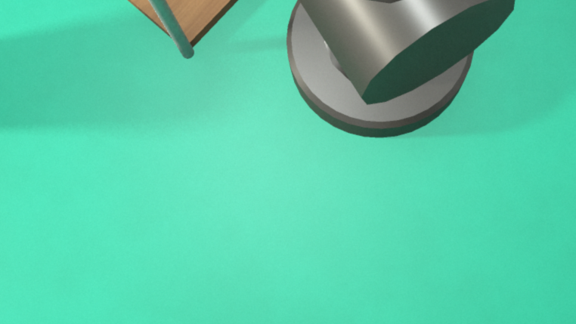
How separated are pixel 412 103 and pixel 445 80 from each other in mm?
29

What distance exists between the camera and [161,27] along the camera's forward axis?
1.861 feet

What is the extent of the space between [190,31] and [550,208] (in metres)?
0.302

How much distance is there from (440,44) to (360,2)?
5.4 cm

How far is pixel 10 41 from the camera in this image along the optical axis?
585 mm

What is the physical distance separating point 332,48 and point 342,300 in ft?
0.633

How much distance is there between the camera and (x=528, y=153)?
1.750ft

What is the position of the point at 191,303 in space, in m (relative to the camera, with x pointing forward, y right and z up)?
(0.529, -0.071, -0.104)

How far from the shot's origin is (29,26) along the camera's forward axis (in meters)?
0.587

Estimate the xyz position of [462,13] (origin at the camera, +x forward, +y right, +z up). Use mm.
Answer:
(378, 92, 78)

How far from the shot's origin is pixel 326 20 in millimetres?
414

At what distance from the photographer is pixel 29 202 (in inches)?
21.84

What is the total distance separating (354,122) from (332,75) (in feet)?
0.125

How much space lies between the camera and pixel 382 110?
0.513m

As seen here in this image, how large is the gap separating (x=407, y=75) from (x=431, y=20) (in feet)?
0.197

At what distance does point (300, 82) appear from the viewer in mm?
524

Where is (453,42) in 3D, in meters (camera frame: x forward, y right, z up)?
(0.420, 0.097, 0.070)

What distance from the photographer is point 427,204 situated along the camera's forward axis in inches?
20.91
